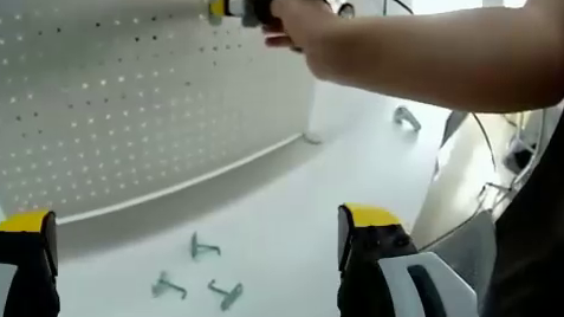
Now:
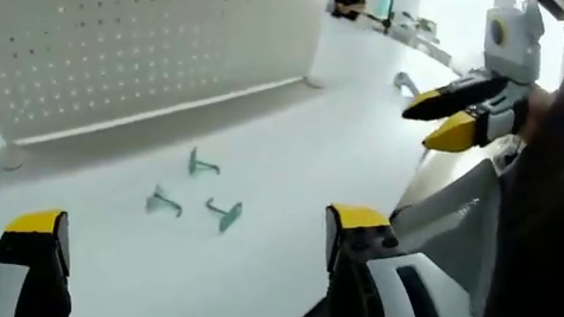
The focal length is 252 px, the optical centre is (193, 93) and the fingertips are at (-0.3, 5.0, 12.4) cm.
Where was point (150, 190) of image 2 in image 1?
[154, 277]
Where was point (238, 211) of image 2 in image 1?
[239, 291]
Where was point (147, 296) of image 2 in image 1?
out of view
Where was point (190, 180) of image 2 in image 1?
[193, 263]
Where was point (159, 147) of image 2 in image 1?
[161, 232]
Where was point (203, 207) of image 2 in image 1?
[206, 289]
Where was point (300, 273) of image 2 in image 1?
out of view
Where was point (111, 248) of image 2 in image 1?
out of view
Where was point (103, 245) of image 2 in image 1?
out of view
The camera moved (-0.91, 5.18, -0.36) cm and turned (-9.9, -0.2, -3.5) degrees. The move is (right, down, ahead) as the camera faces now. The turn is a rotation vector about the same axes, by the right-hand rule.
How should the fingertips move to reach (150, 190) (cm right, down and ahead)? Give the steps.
In image 1: (154, 277)
Lens distortion: too large to triangulate
Depth by eye ≈ 30.3 cm
Right of the camera ≈ -5.6 cm
Down from the camera ≈ 12.4 cm
From the fingertips = (right, down, depth) - fingertips = (-5.6, 12.4, 30.3) - (-0.3, 5.0, 12.4) = (-5.3, 7.4, 17.9) cm
Between the fingers? no
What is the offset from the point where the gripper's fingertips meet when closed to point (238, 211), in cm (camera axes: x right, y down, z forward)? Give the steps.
In image 1: (239, 291)
Lens distortion: too large to triangulate
Depth by eye ≈ 27.5 cm
Right of the camera ≈ 5.3 cm
Down from the camera ≈ 14.0 cm
From the fingertips = (right, down, depth) - fingertips = (5.3, 14.0, 27.5) - (-0.3, 5.0, 12.4) = (5.6, 9.0, 15.1) cm
Between the fingers? no
